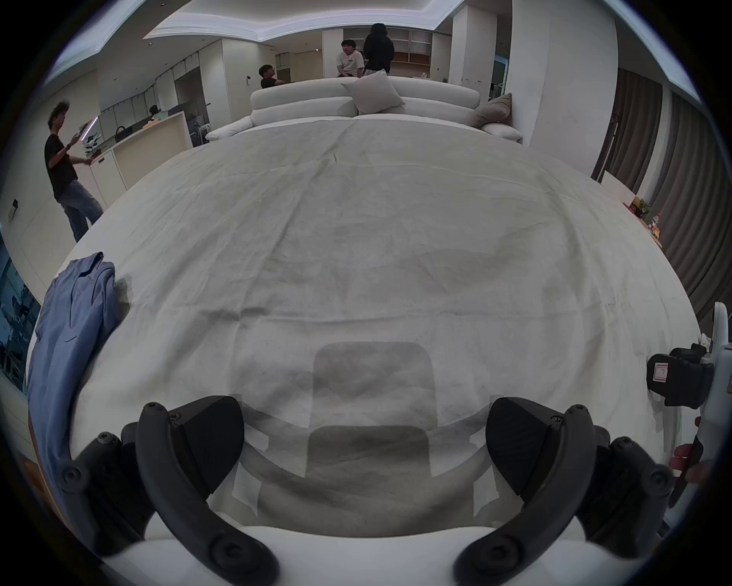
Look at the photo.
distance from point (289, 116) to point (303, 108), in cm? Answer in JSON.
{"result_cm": 16.1}

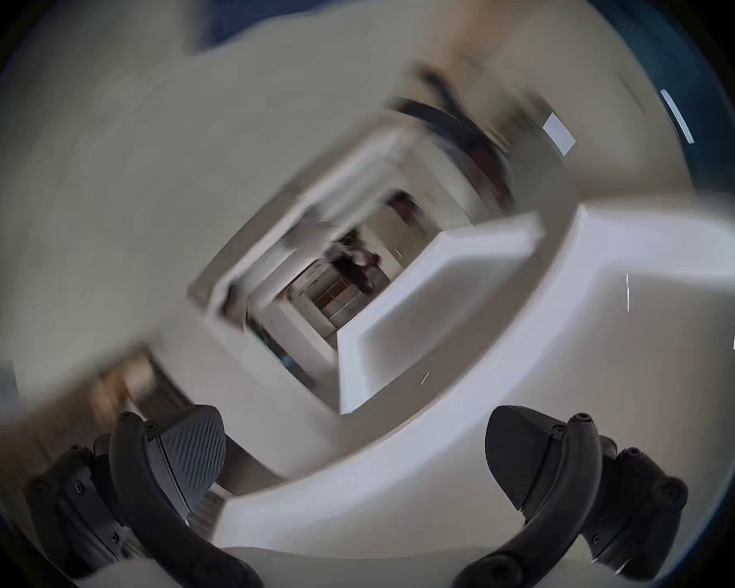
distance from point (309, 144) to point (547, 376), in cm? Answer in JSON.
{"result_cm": 242.3}

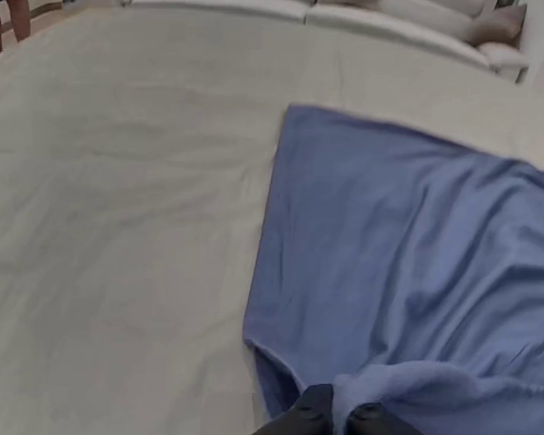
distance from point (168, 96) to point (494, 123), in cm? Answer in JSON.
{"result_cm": 61.5}

